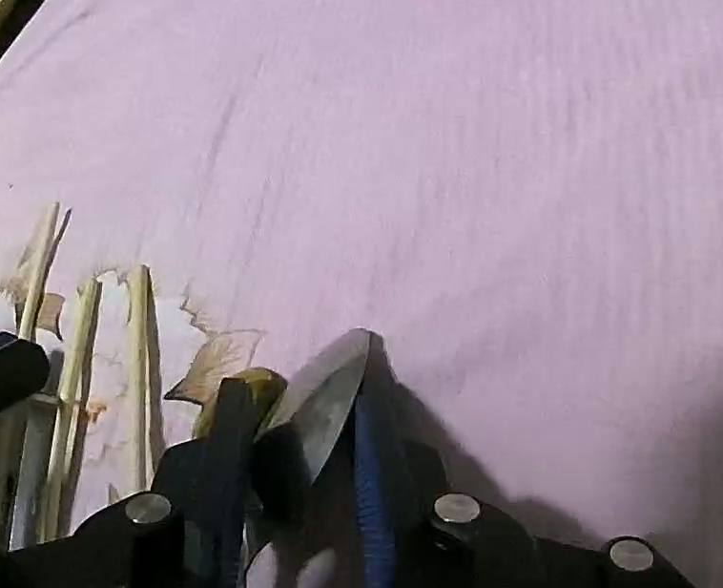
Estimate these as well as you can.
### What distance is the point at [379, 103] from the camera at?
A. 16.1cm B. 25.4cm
A

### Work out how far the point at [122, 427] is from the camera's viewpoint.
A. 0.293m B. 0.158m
B

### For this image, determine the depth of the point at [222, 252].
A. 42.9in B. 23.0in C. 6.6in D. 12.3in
C

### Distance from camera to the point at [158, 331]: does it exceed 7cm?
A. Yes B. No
A

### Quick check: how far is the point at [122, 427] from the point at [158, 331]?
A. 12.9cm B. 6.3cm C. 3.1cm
C

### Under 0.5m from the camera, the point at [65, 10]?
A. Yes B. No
A

